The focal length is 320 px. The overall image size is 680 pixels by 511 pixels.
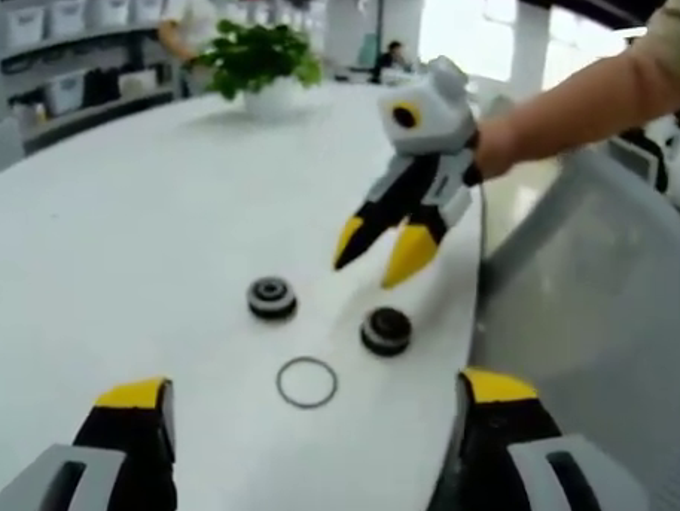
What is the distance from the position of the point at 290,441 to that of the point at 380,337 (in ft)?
0.34

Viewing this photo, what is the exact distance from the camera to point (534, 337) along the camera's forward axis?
0.807 ft

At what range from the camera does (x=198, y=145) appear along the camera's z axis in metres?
0.63

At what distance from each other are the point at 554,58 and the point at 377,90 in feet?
13.99

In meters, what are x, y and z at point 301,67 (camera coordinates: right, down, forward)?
(-0.091, -0.483, 0.713)

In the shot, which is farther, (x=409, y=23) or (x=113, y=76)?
(x=409, y=23)

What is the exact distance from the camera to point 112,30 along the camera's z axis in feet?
4.11

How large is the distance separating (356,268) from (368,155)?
1.166ft

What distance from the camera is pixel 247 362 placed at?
0.754ft

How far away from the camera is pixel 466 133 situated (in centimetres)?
23.8

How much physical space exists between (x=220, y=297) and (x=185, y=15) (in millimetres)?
1607

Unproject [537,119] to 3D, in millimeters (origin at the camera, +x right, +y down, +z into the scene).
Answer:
(207, -132, 258)

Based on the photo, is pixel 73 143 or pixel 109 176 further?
pixel 73 143

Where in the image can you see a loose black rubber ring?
(307, 383)

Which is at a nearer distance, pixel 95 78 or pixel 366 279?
pixel 366 279

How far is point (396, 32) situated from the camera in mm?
4010

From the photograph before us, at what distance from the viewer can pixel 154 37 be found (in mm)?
1967

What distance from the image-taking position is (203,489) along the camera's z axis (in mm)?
145
